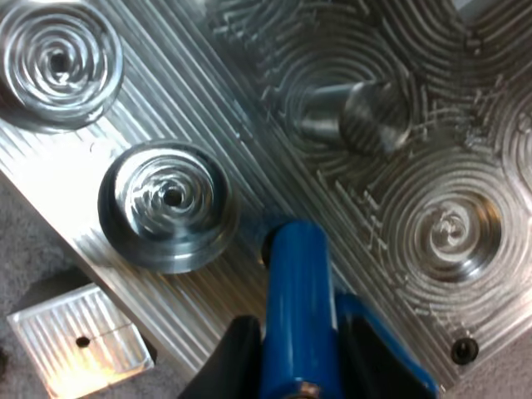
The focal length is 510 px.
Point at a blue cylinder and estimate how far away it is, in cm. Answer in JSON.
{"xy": [300, 348], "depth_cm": 10.0}
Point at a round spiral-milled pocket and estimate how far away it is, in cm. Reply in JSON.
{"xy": [169, 205], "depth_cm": 15.4}
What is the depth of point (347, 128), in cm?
11.1
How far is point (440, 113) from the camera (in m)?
0.157
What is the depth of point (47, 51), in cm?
14.0
